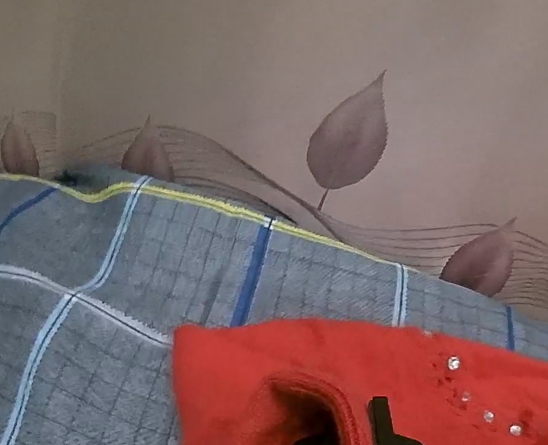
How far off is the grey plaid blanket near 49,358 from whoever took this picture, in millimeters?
167 millimeters.
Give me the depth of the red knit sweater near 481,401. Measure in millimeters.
186 millimeters.
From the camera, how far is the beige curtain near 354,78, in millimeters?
237 millimeters.
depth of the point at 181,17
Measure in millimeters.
225 millimeters.
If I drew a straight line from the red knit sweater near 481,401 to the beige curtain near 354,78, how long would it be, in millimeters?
227 millimeters.
